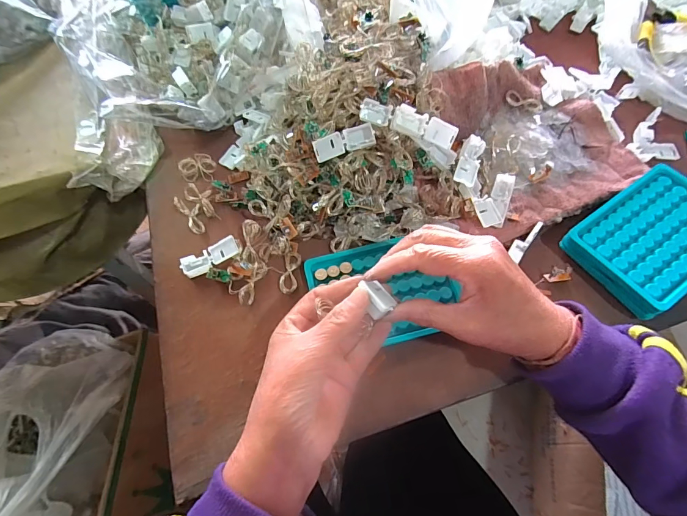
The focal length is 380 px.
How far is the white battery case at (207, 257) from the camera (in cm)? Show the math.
Edges: (182, 271), (239, 244)
Actual size ≈ 6.2 cm
Size in pixels = √((239 - 182)² + (271 - 244)²) = 63 px
Distance = focal length × actual size / size in pixels = 380 × 6.2 / 63 = 37.4 cm
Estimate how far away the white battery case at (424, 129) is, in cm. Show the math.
Edges: (393, 115), (454, 140)
Actual size ≈ 5.7 cm
Size in pixels = √((454 - 393)² + (140 - 115)²) = 66 px
Distance = focal length × actual size / size in pixels = 380 × 5.7 / 66 = 32.8 cm
